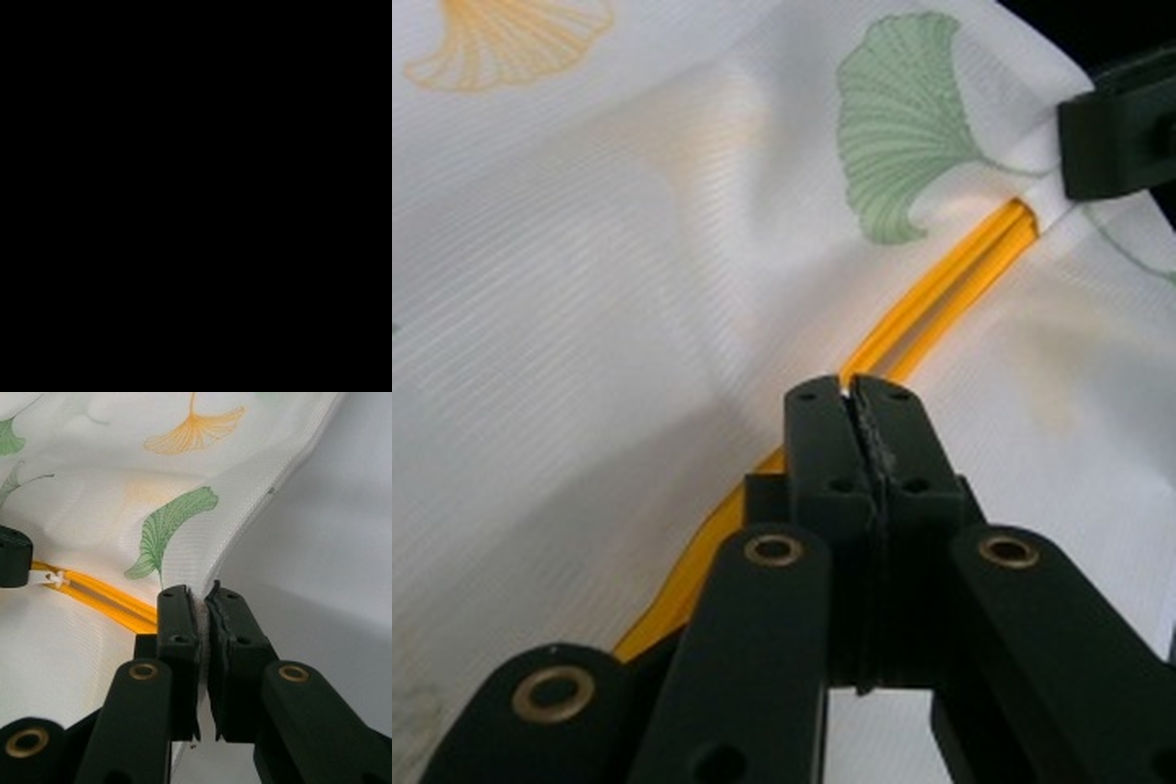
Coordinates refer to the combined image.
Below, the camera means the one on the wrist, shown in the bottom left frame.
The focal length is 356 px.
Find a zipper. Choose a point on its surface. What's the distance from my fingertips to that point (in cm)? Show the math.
Where the fingertips would meet: pixel (189, 608), depth ~ 11.2 cm
Zipper: pixel (111, 598), depth ~ 17.0 cm
Forward = object depth - fingertip depth = 17.0 - 11.2 = 5.8 cm
Right of the fingertips ~ -3.2 cm
Down from the fingertips ~ -0.1 cm
Distance = sqrt(forward**2 + right**2 + down**2) = sqrt(5.8**2 + (-3.2)**2 + (-0.1)**2) = 6.6 cm
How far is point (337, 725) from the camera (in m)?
0.054
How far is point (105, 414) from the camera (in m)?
0.237
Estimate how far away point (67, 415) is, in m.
0.257
